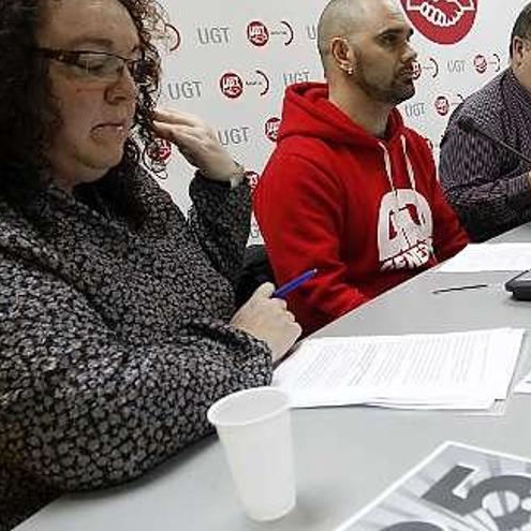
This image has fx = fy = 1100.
Distance of point <10, 54> from the lens? No need to be exact.
1052 millimeters
Distance of the eyeglasses located at <102, 64> from the lens? No need to be exact.
1099 millimeters
Distance of point <270, 37> from the lens? No need to be exact.
2298 millimeters
Distance of point <109, 423> from the lens? No need to be exact.
930 millimeters
Distance of point <120, 35> from the lens? No need to be exact.
1109 millimeters
How far do you reckon point <120, 35> is from the eyeglasses located at <102, 64>? No need to be exact.
36 millimeters
How distant is point <109, 423> from point <270, 37>? No need to be exact.
1497 millimeters
